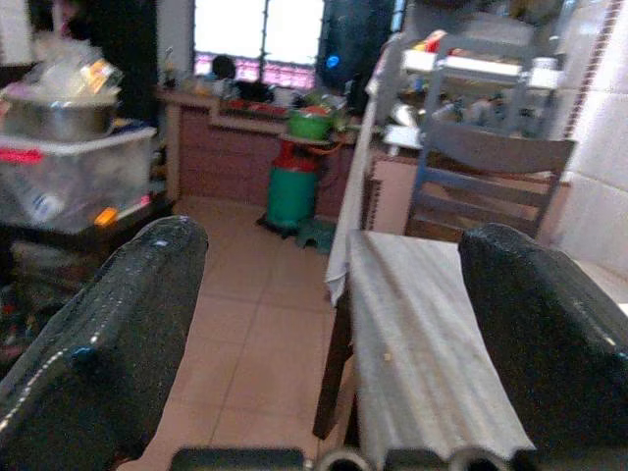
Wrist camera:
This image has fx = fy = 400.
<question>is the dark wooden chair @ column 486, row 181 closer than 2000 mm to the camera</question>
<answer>yes</answer>
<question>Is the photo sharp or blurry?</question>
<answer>Blurry and grainy</answer>
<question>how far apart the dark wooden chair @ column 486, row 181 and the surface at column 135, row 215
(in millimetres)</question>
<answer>1017 mm</answer>
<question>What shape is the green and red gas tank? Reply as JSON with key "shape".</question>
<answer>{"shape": "cylindrical"}</answer>
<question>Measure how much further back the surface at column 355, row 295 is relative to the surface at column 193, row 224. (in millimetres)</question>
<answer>314 mm</answer>
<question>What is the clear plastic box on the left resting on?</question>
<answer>The clear plastic box is on a dark table.</answer>
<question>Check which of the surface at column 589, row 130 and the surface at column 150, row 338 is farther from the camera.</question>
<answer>the surface at column 589, row 130</answer>
